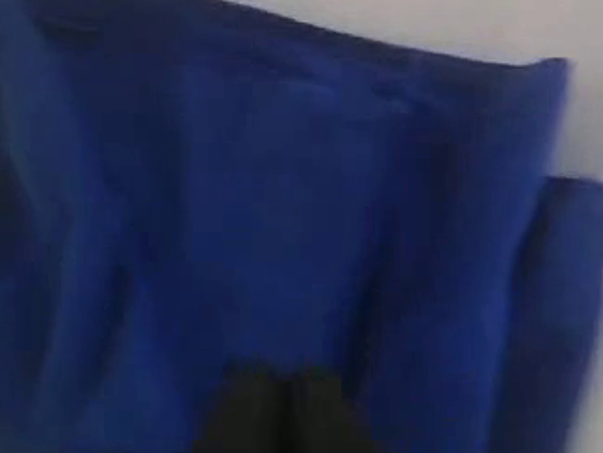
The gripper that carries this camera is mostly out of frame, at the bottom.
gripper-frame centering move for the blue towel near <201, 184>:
Left 2.2 cm and down 2.3 cm
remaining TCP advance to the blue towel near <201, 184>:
16.2 cm
